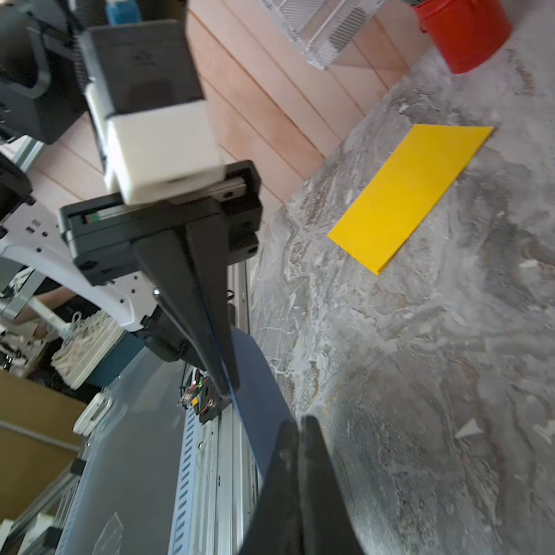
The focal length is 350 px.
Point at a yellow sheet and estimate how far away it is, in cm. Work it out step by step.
Pixel: (412, 181)
Endpoints: (352, 256), (455, 126)
Apparent span = sqrt((455 - 352)**2 + (256 - 126)**2) = 166 px
Actual span ~ 20.8 cm
Distance from the camera = focal length * actual span / apparent span = 350 * 20.8 / 166 = 43.9 cm
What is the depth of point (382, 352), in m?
0.336
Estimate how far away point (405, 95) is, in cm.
63.1
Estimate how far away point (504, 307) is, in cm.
27.7
